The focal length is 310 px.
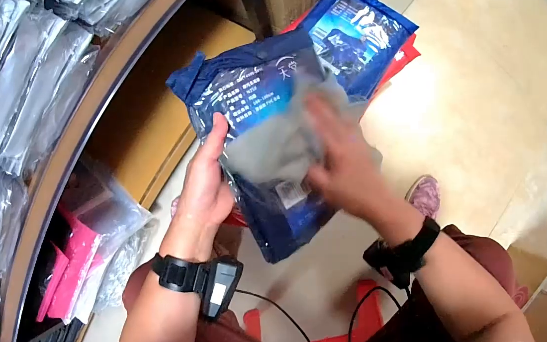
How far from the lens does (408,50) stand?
2.178ft

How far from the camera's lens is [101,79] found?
1.170 feet

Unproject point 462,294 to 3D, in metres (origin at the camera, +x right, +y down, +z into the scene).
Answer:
(0.203, 0.121, 0.260)

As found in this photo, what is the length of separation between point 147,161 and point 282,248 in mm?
539

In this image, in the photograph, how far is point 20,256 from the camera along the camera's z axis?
37.2 cm

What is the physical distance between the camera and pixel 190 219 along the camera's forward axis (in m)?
0.322

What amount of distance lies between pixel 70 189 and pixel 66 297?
0.960 ft

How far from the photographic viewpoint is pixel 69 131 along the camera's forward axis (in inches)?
14.08

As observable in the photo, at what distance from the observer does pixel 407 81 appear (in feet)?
2.967

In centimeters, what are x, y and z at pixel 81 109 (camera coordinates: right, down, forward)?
(-26.0, -9.7, 35.7)

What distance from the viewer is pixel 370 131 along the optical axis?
0.884 m

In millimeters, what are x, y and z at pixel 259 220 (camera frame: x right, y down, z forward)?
(-17, 59, 362)

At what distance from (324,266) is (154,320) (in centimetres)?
60.9

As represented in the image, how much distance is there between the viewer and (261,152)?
31.5 cm

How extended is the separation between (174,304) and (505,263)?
0.434m

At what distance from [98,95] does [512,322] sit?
0.581m

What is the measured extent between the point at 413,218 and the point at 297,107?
0.590 ft

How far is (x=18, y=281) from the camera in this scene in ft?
1.241
